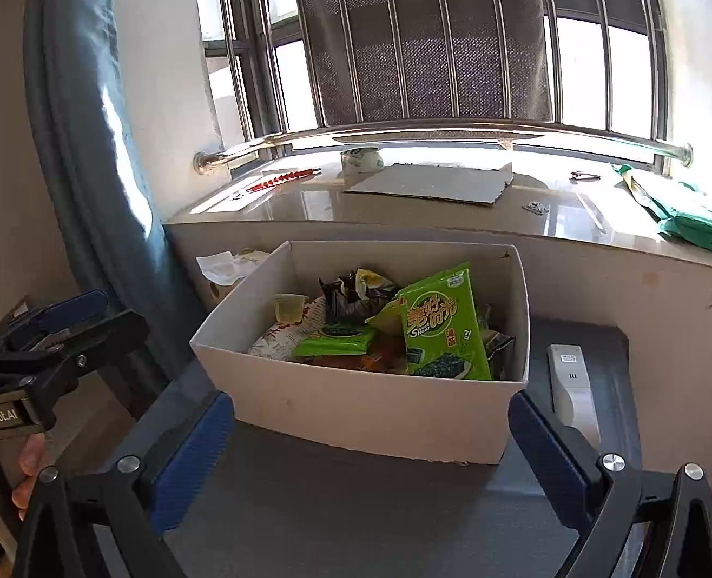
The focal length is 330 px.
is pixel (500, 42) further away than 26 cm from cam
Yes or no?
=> Yes.
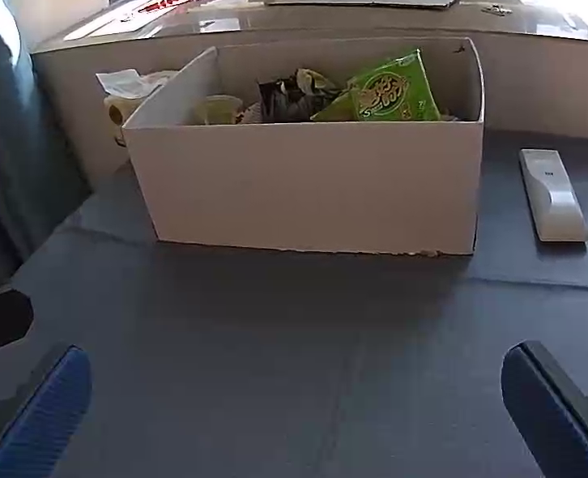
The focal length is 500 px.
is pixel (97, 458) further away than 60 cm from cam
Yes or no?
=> No.
